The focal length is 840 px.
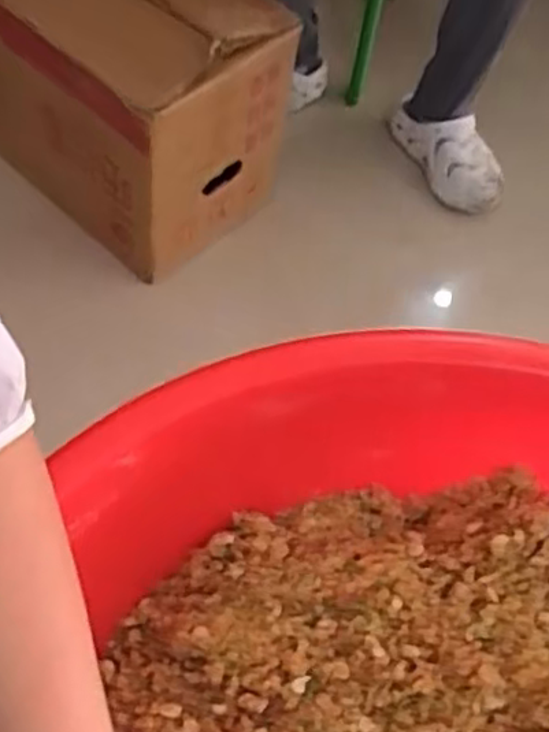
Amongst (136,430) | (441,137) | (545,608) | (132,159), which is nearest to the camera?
(136,430)

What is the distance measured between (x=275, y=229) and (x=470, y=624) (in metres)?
1.262

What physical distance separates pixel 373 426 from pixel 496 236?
1.000 meters

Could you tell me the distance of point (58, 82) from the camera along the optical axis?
1.270m

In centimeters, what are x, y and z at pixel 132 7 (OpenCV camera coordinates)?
(-21.9, -53.6, 132.6)

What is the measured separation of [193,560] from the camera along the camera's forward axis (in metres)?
0.564

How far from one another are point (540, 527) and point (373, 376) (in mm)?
148

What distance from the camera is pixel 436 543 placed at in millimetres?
575

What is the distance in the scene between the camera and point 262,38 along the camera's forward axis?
1.256m

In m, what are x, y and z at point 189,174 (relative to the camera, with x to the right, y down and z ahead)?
(-0.125, -0.273, 1.250)

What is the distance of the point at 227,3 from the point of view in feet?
4.219

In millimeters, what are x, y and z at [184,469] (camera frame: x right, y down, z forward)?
(-58, 67, 529)

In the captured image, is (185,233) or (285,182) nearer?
(185,233)

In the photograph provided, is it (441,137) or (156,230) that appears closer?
(156,230)

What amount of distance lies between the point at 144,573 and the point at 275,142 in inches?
37.23

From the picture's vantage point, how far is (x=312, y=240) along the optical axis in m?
1.665

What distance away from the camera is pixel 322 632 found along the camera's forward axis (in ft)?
1.731

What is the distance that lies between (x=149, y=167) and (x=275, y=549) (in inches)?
32.17

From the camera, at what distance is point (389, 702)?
0.499 meters

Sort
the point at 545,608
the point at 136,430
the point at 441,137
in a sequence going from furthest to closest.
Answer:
the point at 441,137, the point at 545,608, the point at 136,430

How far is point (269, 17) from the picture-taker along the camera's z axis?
4.251 ft

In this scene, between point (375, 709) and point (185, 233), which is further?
point (185, 233)

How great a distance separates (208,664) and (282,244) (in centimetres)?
124.8
